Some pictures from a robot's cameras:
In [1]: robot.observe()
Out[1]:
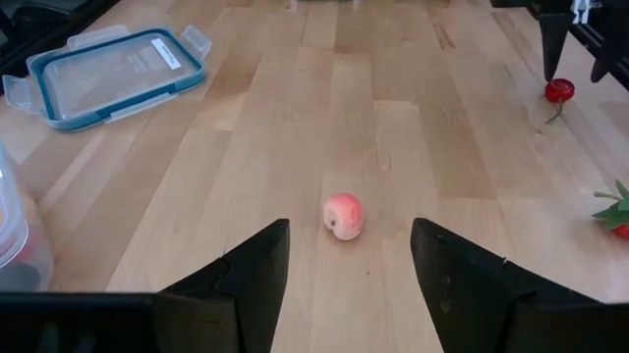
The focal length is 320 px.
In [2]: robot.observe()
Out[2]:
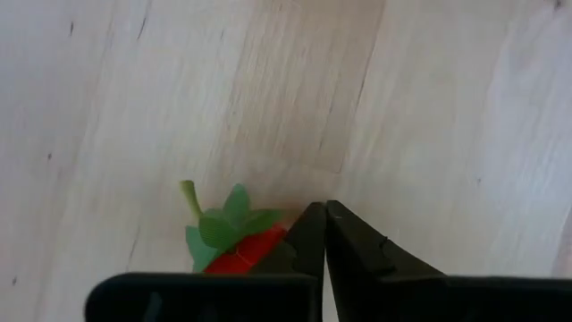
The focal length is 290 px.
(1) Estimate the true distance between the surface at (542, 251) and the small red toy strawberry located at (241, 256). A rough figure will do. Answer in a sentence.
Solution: The surface at (542, 251) and the small red toy strawberry located at (241, 256) sit about 11 cm from each other.
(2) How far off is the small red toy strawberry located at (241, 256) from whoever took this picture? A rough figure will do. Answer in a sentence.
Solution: The estimated depth of the small red toy strawberry located at (241, 256) from the camera is 10 cm.
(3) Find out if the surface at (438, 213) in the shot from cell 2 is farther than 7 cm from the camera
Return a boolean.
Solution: true
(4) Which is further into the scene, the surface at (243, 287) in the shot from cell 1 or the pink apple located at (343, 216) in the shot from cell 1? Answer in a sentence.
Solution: Looking at the surface at (243, 287) in the shot from cell 1 and the pink apple located at (343, 216) in the shot from cell 1, the one further back is the pink apple located at (343, 216) in the shot from cell 1.
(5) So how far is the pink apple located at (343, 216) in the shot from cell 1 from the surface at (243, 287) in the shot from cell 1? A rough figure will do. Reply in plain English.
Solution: Straight-line distance, the pink apple located at (343, 216) in the shot from cell 1 to the surface at (243, 287) in the shot from cell 1: 16 cm.
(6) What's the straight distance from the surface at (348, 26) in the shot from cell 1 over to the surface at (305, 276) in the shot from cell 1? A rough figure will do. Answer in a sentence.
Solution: Between the surface at (348, 26) in the shot from cell 1 and the surface at (305, 276) in the shot from cell 1, the distance is 39 cm.
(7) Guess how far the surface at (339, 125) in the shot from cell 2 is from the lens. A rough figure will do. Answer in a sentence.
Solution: Seen from the camera, the surface at (339, 125) in the shot from cell 2 lies at a depth of 10 cm.
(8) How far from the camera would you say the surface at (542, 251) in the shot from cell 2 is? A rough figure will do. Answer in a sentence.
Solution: From the lens, the surface at (542, 251) in the shot from cell 2 is about 11 cm away.
